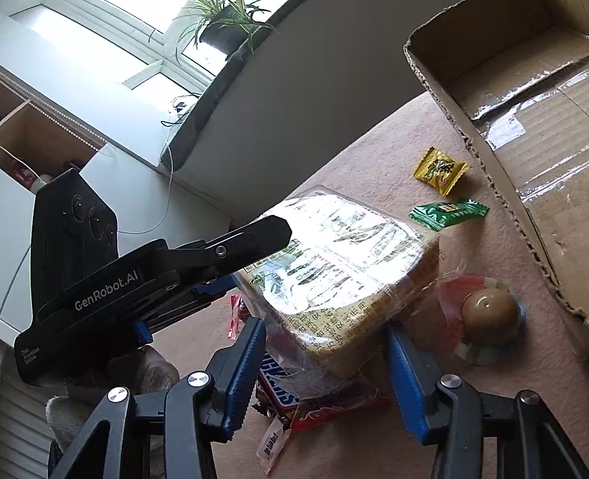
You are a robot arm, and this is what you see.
closest to cam between the spot at pixel (x=431, y=53) and the spot at pixel (x=335, y=399)? -> The spot at pixel (x=335, y=399)
Estimate how far from the lens the spot at pixel (x=353, y=96) is. -> 24.8 inches
Tell me the distance from the camera to the spot at pixel (x=456, y=40). -> 6.8 inches
